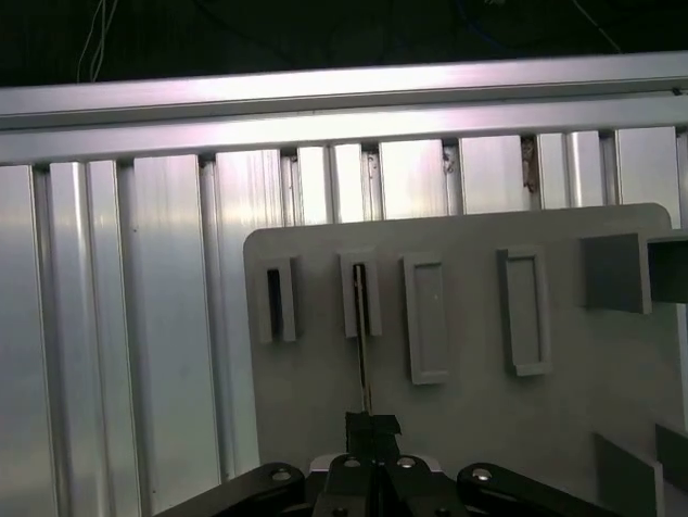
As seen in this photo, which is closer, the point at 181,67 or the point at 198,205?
the point at 198,205

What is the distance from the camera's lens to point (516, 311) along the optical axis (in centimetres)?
19.7

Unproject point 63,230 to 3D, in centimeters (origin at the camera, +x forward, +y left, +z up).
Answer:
(20.7, 13.7, 1.3)

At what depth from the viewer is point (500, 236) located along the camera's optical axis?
20.5cm

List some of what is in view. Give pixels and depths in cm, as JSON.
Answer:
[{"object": "grey fixture plate", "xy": [484, 433], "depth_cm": 20.4}]

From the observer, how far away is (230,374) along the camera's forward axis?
0.684 ft

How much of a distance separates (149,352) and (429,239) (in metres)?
0.146

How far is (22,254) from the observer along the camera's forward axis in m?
0.205

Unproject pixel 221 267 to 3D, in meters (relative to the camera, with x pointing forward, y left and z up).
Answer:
(0.209, 0.059, -0.005)

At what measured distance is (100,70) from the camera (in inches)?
40.66

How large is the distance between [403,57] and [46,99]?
38.69 inches

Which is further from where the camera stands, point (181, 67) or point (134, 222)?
point (181, 67)

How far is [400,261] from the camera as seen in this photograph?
0.665ft

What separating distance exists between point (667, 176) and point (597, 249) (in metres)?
0.065

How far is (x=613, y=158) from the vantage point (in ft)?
0.714

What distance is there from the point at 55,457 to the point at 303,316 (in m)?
0.140

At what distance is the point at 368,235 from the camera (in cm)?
20.3

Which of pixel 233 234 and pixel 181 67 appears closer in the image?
pixel 233 234
